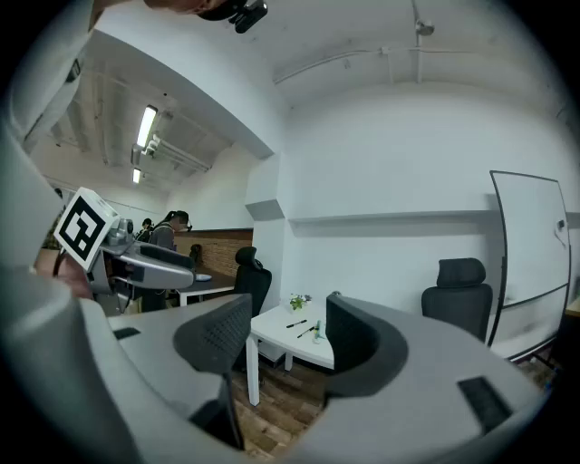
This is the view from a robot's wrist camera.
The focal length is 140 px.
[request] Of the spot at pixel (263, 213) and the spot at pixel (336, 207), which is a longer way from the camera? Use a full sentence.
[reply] Depth comparison of the spot at pixel (263, 213) and the spot at pixel (336, 207): the farther is the spot at pixel (263, 213).
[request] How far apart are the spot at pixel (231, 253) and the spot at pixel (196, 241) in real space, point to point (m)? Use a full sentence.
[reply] The Euclidean distance from the spot at pixel (231, 253) to the spot at pixel (196, 241) measures 1.32 metres.
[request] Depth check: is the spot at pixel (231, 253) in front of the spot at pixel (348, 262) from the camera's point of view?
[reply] no
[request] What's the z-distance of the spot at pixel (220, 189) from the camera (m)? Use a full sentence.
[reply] The spot at pixel (220, 189) is at a depth of 2.11 metres.
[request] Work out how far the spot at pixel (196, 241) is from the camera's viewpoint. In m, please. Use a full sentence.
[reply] The camera is separated from the spot at pixel (196, 241) by 2.56 metres.
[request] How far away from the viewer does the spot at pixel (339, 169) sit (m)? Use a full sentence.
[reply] From the lens, the spot at pixel (339, 169) is about 1.07 metres away.
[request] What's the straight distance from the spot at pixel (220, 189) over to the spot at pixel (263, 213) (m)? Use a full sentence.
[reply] From the spot at pixel (220, 189) to the spot at pixel (263, 213) it is 1.30 metres.
